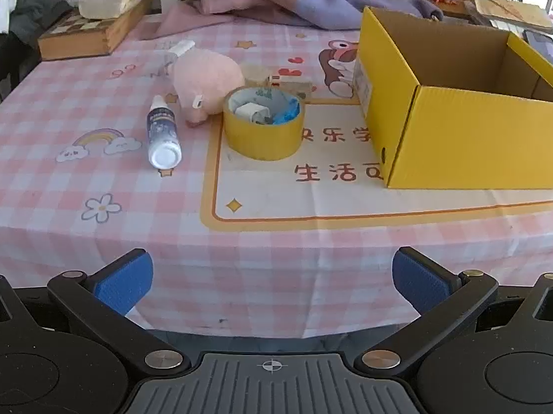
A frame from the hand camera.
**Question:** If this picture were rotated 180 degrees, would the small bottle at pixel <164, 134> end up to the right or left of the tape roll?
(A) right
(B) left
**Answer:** A

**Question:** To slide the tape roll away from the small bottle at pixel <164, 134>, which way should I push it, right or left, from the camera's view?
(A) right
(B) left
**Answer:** A

